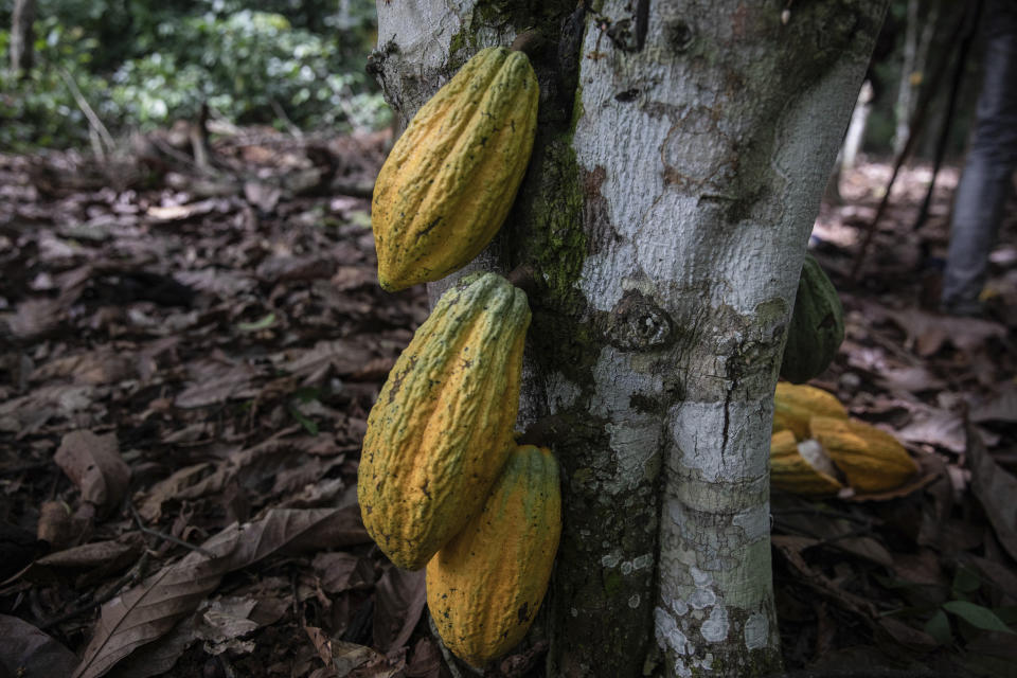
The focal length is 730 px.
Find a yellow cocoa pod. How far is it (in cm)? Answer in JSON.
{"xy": [444, 422], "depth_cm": 41.4}
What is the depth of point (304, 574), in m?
0.61
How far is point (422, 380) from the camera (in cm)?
42.0
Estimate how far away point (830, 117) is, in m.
0.43
